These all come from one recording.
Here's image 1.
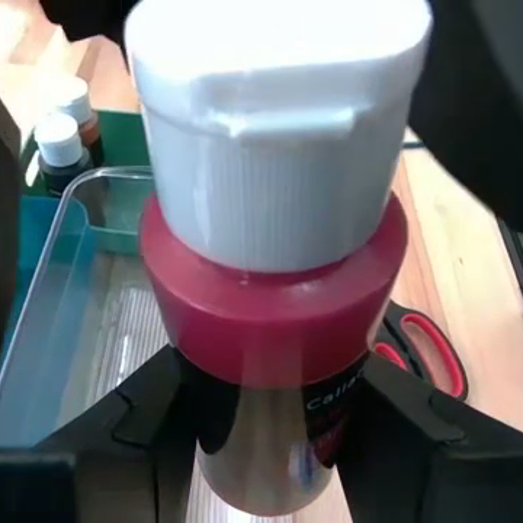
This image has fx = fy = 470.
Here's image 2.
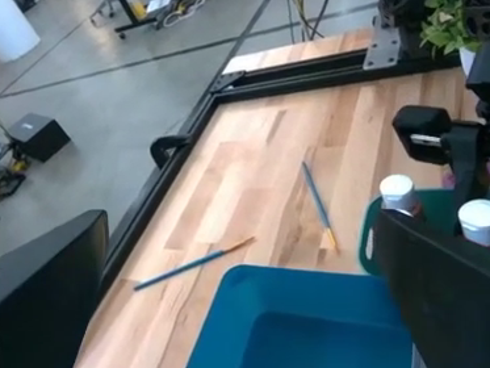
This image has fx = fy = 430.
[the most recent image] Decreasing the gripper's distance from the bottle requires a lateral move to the right.
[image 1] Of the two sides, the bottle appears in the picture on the left.
